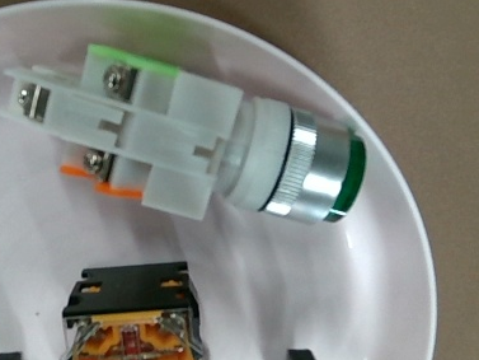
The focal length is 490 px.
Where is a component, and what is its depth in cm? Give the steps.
Pixel: (163, 136)
Edges: (12, 90), (354, 195)
Size in the image = sqrt((354 - 12)**2 + (195 - 90)**2) = 358 px
True size ~ 8.0 cm
Depth = focal length * true size / size in the image = 490 * 8.0 / 358 = 10.9 cm
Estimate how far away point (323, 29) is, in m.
0.133
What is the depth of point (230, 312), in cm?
15.2
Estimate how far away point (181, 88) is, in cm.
10.0
